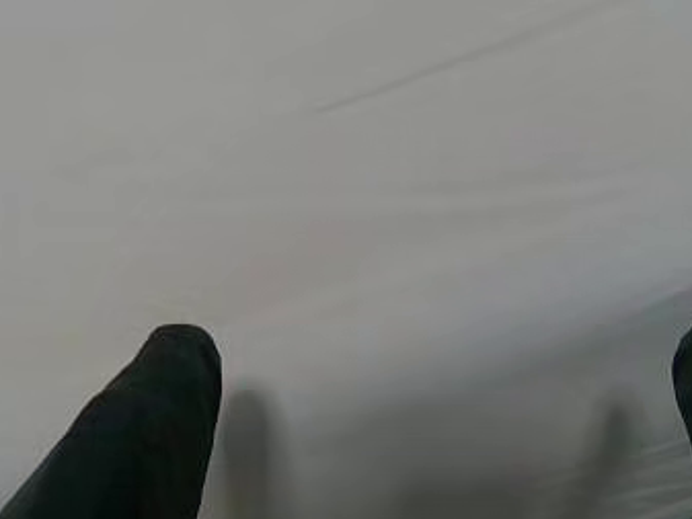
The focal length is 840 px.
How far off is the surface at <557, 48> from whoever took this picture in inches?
7.6

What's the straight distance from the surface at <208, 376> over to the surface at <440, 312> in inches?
3.2

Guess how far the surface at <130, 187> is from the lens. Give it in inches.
7.6

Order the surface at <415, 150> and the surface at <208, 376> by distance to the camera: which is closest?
surface at <208, 376>

